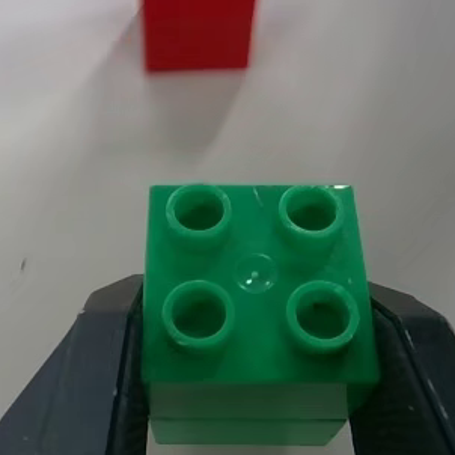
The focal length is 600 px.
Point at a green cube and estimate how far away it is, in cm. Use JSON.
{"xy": [258, 332], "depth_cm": 8.0}
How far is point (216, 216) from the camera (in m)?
0.089
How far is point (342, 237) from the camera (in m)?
0.086
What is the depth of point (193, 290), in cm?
8.0
